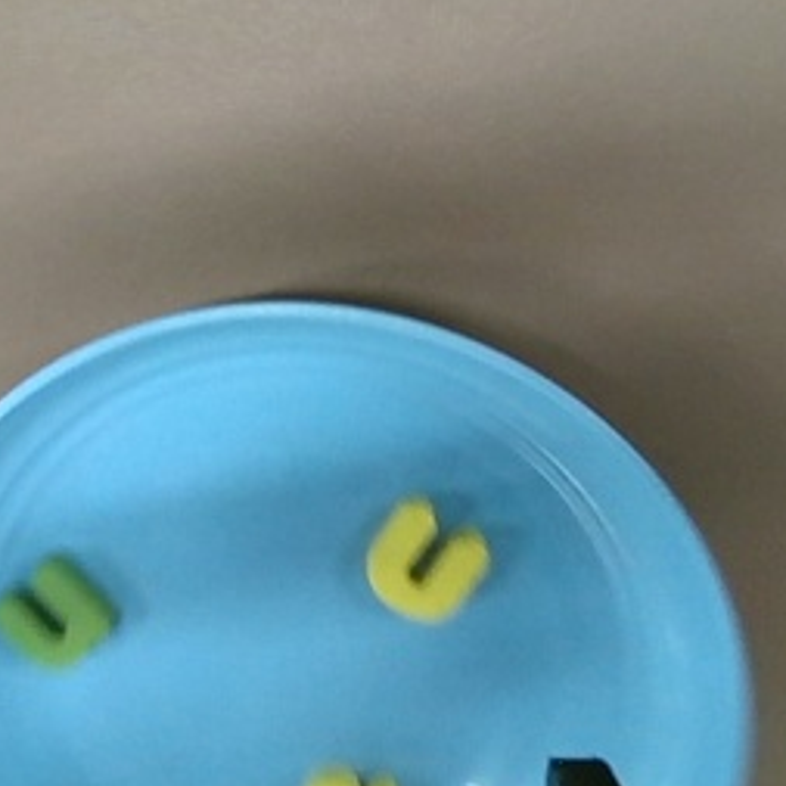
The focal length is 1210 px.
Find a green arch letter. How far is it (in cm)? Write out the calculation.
Location: (54, 613)
Edges: (19, 650), (92, 583)
Size in pixels = sqrt((92 - 19)^2 + (650 - 583)^2) = 99 px
Actual size: about 2.4 cm
Depth = focal length * actual size / size in pixels = 1210 * 2.4 / 99 = 29.3 cm
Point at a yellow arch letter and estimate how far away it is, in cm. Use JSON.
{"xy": [430, 560], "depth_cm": 27.4}
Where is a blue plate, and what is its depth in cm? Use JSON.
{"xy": [200, 772], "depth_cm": 29.5}
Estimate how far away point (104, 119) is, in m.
0.266
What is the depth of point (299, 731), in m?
0.290
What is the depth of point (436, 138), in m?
0.259
